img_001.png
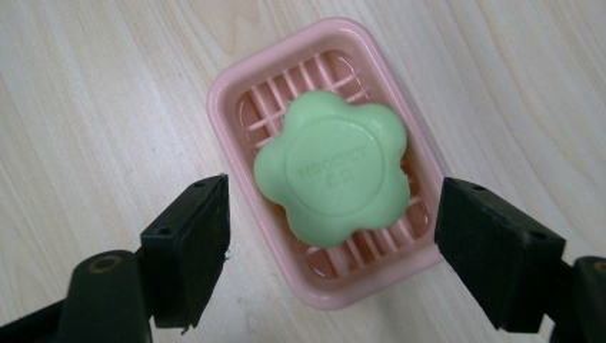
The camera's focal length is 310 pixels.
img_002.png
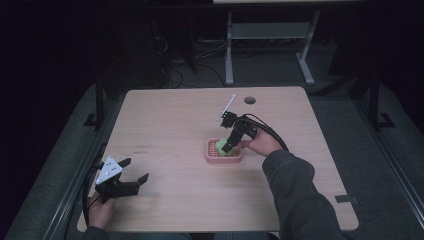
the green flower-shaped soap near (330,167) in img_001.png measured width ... 2.3 in.
